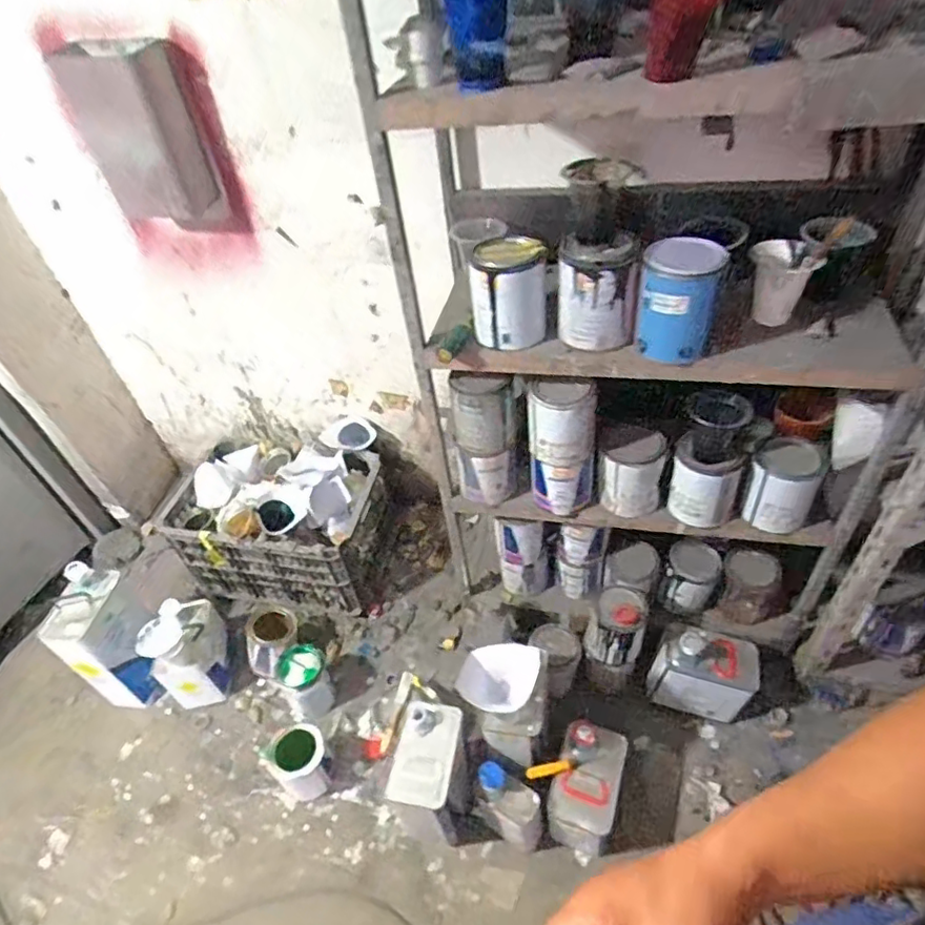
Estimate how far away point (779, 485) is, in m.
0.962
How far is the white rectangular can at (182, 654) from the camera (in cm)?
137.7
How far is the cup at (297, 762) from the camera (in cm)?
123.1
